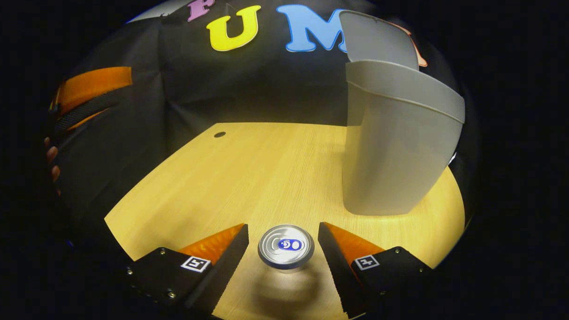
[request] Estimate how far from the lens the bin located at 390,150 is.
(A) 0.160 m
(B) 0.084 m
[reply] A
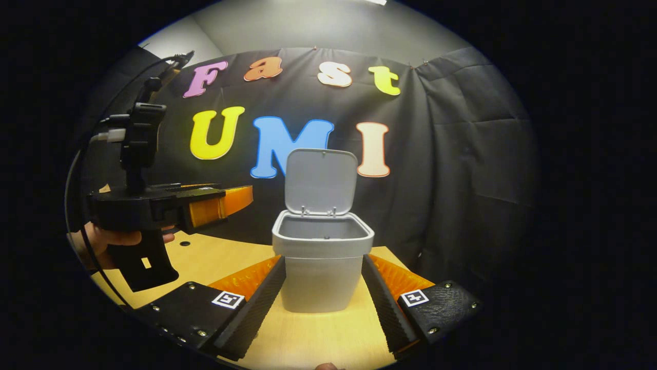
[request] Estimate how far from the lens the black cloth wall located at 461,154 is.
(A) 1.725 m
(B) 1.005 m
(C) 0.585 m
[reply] C
